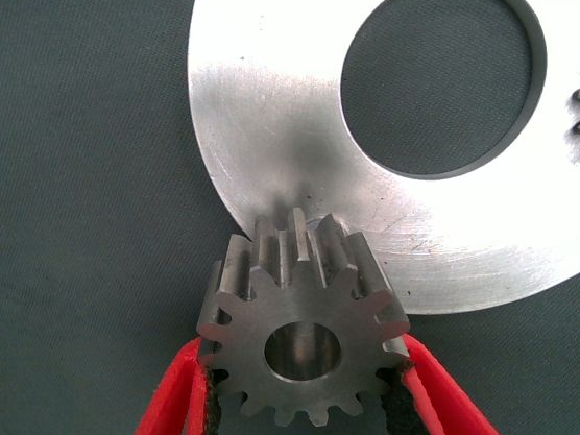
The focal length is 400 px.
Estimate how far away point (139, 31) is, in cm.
11.6
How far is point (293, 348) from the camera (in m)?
0.087
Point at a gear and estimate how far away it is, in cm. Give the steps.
Position in the image: (304, 319)
Edges: (211, 367), (384, 275)
Apparent span = sqrt((384 - 211)**2 + (367 - 275)**2) = 196 px
Physical span ~ 3.9 cm
Distance from the camera = focal length * physical span / apparent span = 400 * 3.9 / 196 = 8.0 cm
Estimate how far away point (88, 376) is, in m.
0.165
